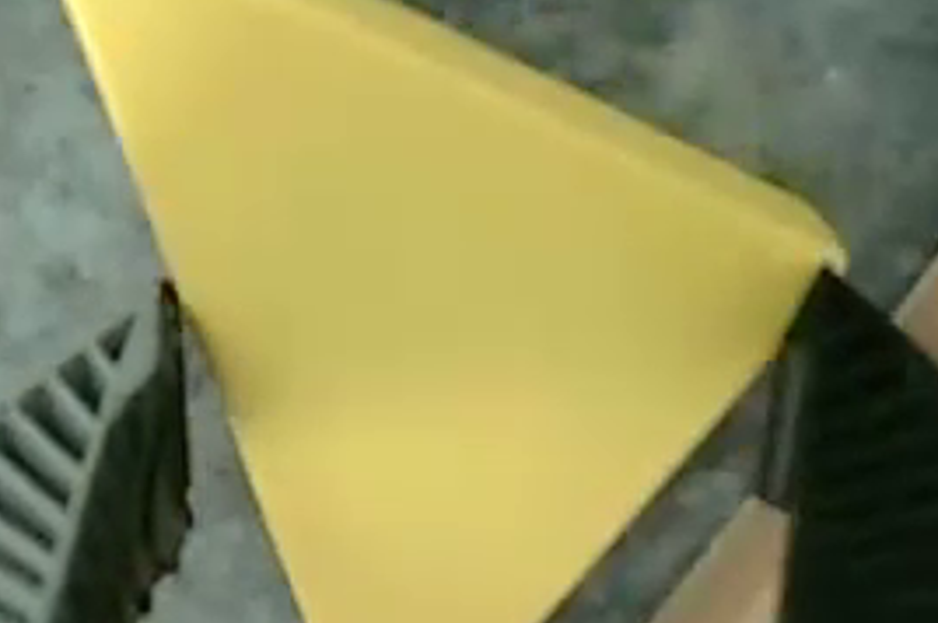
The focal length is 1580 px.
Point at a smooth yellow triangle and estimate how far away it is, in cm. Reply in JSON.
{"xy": [474, 295], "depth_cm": 12.2}
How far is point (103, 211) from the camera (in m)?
0.126
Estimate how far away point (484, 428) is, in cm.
12.9
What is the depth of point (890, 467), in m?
0.101
